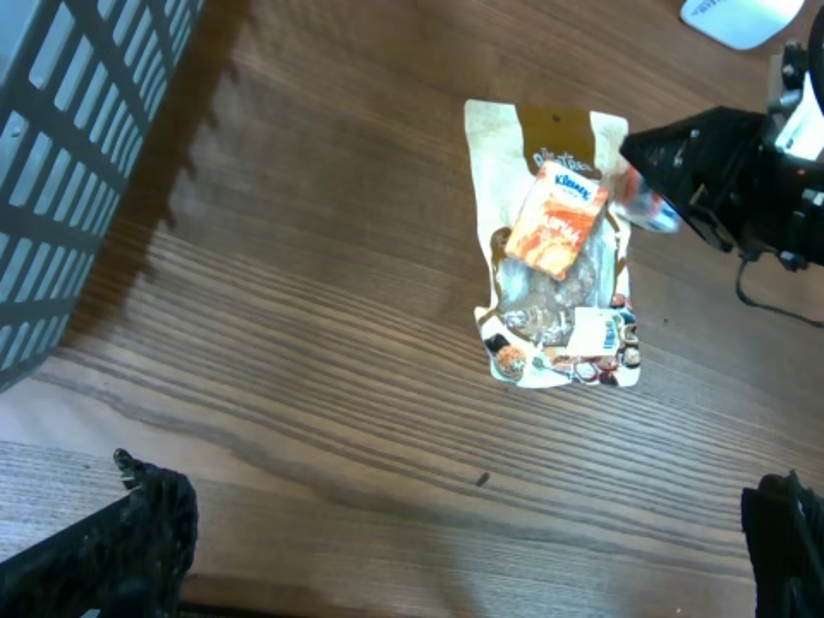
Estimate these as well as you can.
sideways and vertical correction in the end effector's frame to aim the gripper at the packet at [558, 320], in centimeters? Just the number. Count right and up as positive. [6.6, -12.5]
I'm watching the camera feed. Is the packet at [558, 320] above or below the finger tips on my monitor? above
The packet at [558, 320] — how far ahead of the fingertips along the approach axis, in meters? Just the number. 0.316
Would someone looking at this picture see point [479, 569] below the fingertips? yes
